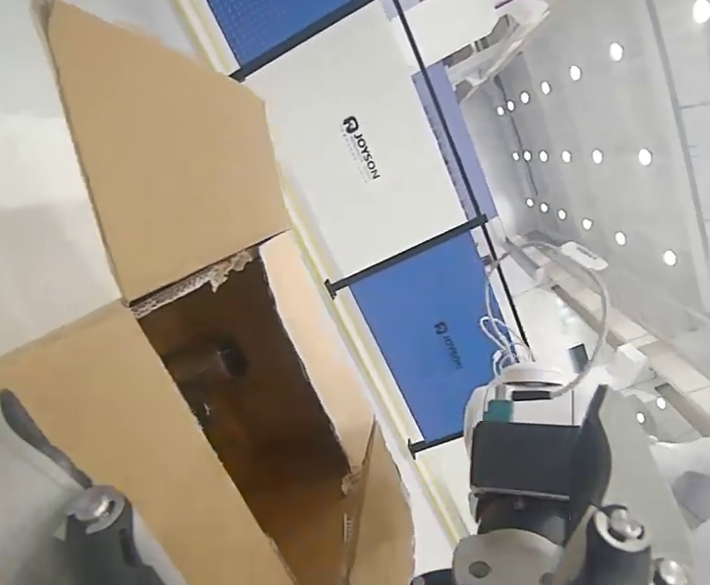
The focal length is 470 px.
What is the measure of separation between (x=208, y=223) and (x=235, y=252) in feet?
0.133

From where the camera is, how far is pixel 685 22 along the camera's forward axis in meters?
4.836

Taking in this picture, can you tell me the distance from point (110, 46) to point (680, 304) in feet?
24.873

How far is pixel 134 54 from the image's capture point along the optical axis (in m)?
0.244

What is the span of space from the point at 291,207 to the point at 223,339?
9.521 feet

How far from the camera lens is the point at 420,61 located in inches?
116.66

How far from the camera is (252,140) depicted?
0.413 metres

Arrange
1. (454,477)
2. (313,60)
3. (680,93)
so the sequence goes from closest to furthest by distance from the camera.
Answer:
(313,60), (454,477), (680,93)

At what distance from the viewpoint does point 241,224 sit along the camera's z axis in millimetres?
357

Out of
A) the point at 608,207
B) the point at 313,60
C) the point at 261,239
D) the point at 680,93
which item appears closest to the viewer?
the point at 261,239

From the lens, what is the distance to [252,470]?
1.574 feet

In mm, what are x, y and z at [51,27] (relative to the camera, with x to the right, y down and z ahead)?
(-110, -96, 184)

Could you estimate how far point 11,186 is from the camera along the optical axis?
389 mm

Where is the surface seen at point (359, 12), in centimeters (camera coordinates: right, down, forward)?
(2.7, -155.7, 287.9)

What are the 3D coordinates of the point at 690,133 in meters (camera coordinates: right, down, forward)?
(3.677, -1.757, 5.257)

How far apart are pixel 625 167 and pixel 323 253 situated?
514.9 centimetres

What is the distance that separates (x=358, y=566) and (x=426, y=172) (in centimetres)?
295.8

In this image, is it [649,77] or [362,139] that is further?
[649,77]

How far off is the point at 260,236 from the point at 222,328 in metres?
0.123

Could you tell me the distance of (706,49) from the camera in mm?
4714

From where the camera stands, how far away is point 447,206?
314.0 cm

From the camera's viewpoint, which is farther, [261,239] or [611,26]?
[611,26]

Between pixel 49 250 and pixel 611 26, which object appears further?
pixel 611 26
